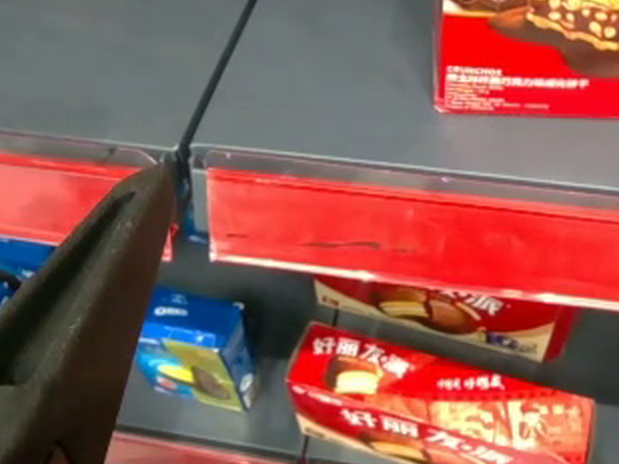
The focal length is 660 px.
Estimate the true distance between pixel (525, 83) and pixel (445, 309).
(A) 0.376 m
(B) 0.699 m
A
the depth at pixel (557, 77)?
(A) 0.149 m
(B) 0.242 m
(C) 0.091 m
B
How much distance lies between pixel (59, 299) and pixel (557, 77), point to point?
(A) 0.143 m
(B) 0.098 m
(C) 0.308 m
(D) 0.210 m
D
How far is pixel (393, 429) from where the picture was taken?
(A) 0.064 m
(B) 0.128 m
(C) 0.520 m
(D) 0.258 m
C
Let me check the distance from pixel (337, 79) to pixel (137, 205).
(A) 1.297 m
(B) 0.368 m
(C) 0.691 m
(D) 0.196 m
D
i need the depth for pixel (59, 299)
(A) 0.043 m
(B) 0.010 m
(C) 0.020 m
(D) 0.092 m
D
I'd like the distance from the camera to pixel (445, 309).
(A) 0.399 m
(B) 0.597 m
B
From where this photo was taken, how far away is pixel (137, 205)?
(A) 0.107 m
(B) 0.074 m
A
